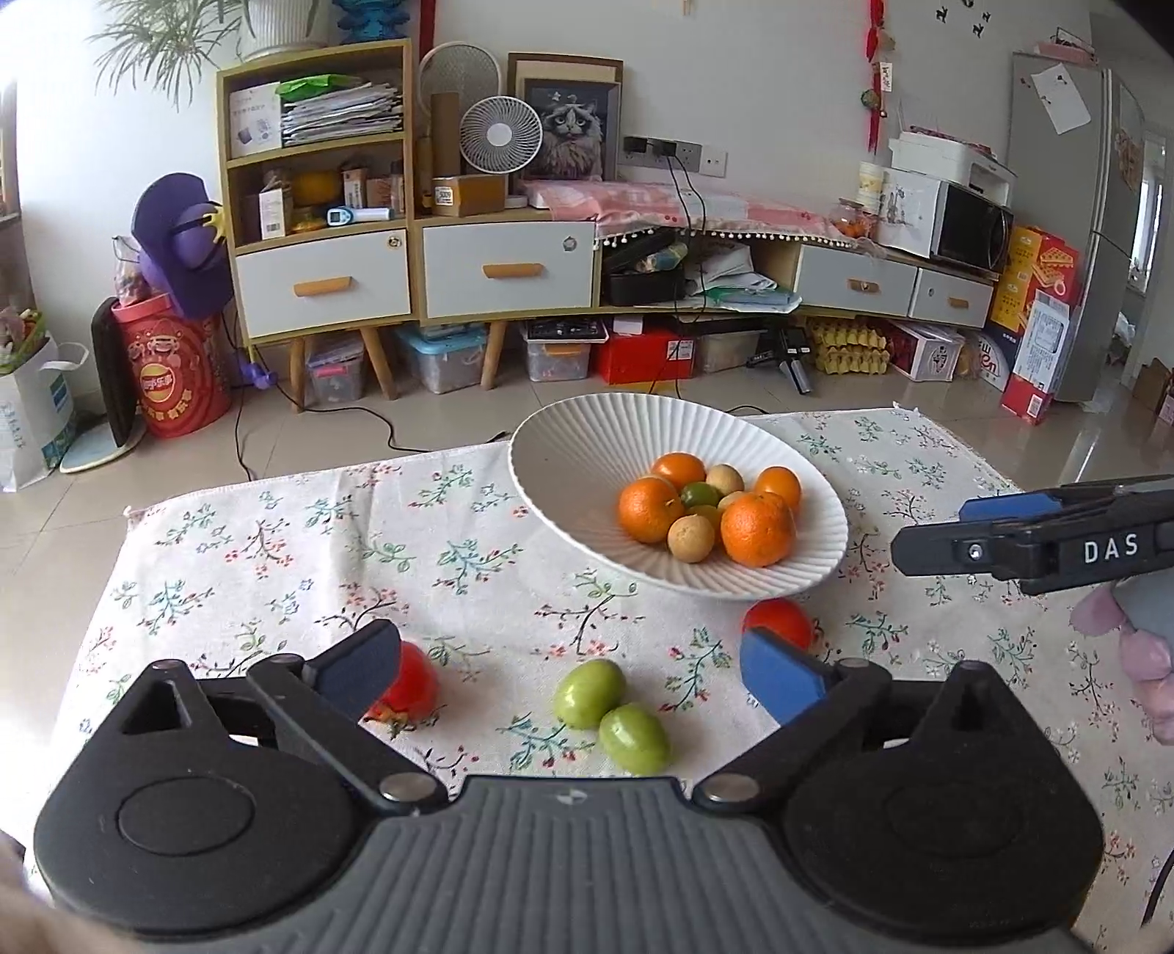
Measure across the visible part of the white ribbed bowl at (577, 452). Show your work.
Physical size ≈ 20.4 cm
Edge pixels: (512, 439), (845, 550)
Apparent size = √((845 - 512)² + (550 - 439)²) = 351 px
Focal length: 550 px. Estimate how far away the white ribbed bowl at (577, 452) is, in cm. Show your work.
Distance from the camera = focal length · physical size / apparent size = 550 · 20.4 / 351 = 32.0 cm
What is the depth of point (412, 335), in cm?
115.2
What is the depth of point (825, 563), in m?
0.267
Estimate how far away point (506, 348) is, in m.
1.246
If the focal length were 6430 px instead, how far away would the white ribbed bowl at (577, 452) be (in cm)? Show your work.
Distance from the camera = focal length · physical size / apparent size = 6430 · 20.4 / 351 = 373.7 cm
